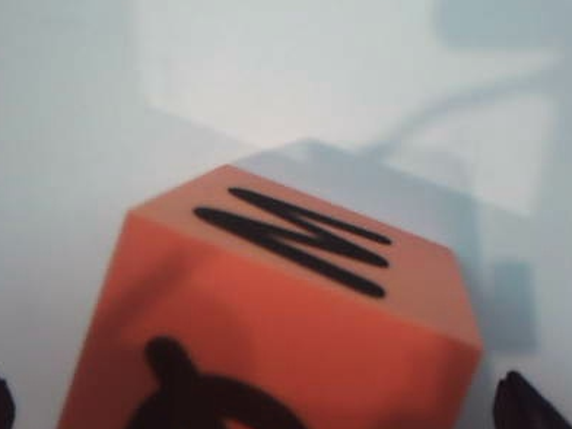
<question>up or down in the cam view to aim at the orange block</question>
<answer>up</answer>
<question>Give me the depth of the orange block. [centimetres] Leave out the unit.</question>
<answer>9.0</answer>
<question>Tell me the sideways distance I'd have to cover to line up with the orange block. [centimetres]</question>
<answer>0.5 right</answer>
